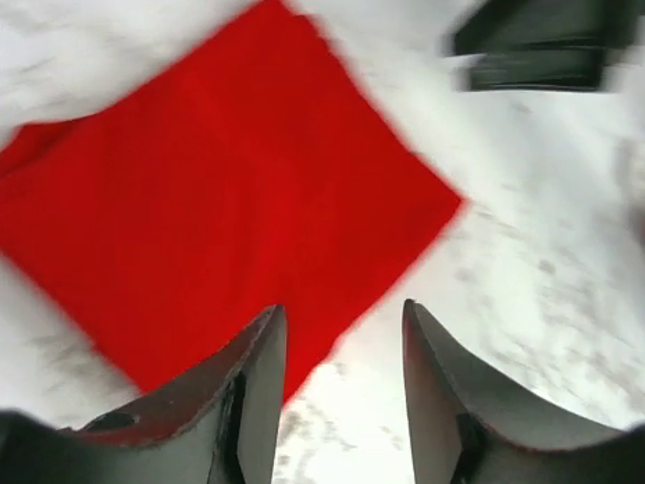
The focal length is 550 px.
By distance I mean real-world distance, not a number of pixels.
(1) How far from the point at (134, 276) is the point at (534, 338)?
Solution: approx. 0.349 metres
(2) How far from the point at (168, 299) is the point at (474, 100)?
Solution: approx. 0.318 metres
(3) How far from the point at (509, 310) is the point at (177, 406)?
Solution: approx. 0.440 metres
